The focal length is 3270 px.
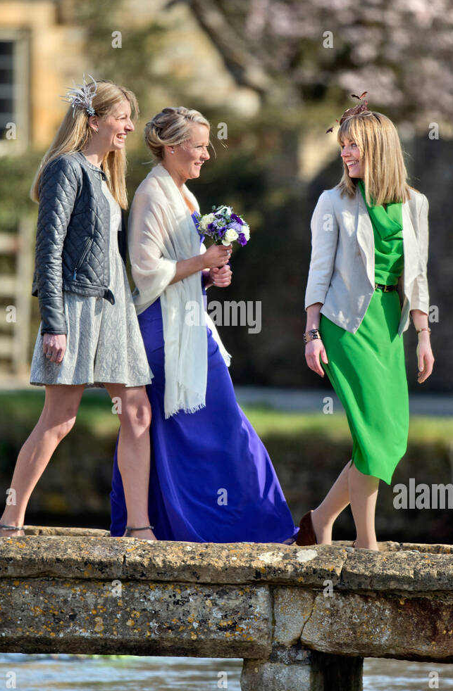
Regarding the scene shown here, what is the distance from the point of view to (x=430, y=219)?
1451 inches

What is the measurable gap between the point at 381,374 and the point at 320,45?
34.1 meters

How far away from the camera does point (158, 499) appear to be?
12437mm

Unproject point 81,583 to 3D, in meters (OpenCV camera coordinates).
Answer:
(-0.49, 0.81, 11.16)

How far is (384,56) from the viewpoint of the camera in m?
45.0

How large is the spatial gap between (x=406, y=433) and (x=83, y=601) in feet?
5.39

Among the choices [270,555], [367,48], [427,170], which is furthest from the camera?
[367,48]

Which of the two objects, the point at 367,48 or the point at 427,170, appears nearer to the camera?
the point at 427,170

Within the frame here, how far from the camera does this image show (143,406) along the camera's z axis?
12203 mm

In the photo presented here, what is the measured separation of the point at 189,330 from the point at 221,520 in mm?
727

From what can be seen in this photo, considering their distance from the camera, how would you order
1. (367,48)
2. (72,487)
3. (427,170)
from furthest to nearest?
(367,48)
(427,170)
(72,487)

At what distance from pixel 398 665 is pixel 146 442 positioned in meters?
4.62

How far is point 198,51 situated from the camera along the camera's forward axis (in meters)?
39.3

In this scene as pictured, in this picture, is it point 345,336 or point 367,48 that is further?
point 367,48

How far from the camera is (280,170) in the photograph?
40158 mm

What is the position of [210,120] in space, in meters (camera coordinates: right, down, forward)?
(-0.19, -2.65, 38.50)

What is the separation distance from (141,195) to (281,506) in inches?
51.5

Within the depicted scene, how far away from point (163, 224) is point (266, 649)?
188 cm

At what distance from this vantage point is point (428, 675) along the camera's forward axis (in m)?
15.8

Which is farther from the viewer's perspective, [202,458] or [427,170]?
[427,170]

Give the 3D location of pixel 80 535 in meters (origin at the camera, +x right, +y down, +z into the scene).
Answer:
(-0.59, 0.77, 13.23)

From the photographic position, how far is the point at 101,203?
11984 millimetres

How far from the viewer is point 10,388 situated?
3393 centimetres
